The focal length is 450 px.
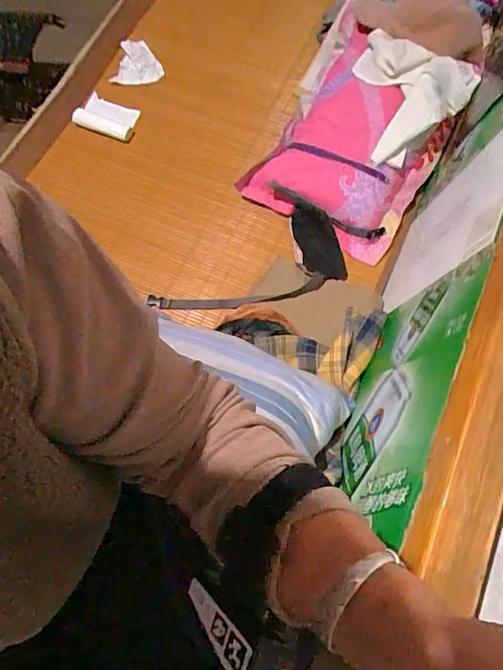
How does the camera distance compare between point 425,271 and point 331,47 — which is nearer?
point 425,271

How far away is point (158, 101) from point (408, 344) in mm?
827

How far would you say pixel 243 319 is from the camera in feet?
2.80

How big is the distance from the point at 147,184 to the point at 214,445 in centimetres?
87.7

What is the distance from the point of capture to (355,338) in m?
0.78

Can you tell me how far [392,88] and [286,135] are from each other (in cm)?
23.9

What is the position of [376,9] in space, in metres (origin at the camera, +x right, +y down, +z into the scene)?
(0.288, -0.748, 1.044)

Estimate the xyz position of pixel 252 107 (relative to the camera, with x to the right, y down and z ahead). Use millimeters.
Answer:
(2, -557, 1113)

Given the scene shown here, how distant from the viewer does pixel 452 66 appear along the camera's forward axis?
0.94m

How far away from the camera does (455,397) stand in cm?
45.8

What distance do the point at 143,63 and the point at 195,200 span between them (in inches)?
15.17

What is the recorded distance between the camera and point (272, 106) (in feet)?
3.70

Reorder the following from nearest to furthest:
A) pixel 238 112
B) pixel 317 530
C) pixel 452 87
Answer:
pixel 317 530 < pixel 452 87 < pixel 238 112

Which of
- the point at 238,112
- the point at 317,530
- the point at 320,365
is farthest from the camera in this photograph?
the point at 238,112

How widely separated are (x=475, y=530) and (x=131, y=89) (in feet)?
3.68

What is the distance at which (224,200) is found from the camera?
0.99 meters

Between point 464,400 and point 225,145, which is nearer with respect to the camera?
point 464,400

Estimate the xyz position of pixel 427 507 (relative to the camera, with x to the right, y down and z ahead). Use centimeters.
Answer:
(15.9, 15.6, 41.1)

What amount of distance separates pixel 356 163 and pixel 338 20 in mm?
419

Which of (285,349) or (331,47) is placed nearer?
(285,349)

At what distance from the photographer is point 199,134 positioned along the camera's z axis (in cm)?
106.3

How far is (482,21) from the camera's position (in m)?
1.01

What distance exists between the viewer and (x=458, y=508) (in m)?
0.40
